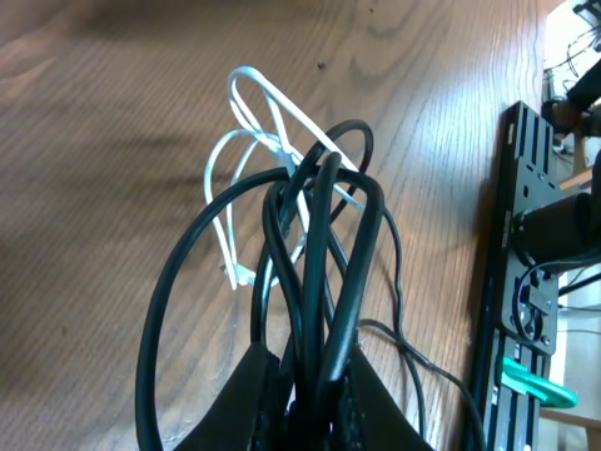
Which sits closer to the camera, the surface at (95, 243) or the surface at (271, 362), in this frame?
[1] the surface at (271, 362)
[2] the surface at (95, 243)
1
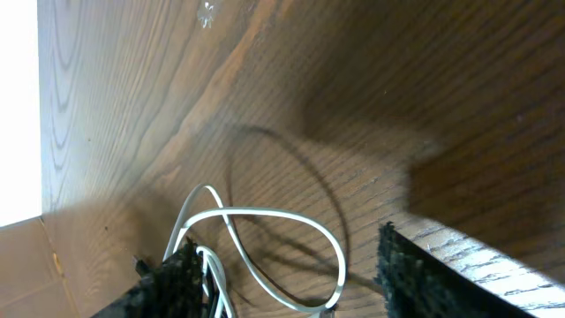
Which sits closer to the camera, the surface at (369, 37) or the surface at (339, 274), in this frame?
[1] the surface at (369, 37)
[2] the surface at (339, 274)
1
